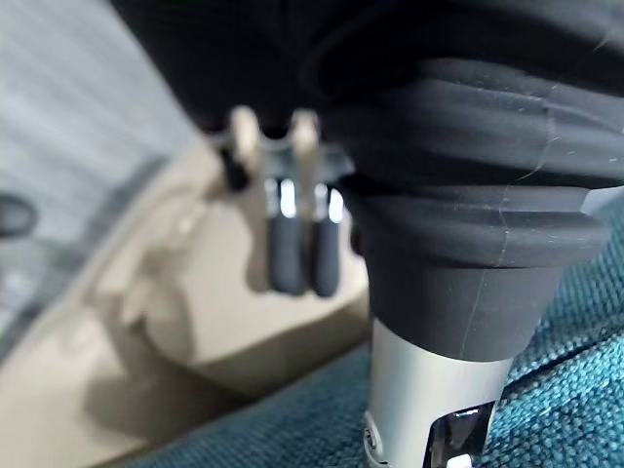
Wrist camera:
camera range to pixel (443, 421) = 79 mm
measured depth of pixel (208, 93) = 85 mm
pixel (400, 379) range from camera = 79 mm
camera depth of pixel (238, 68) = 75 mm
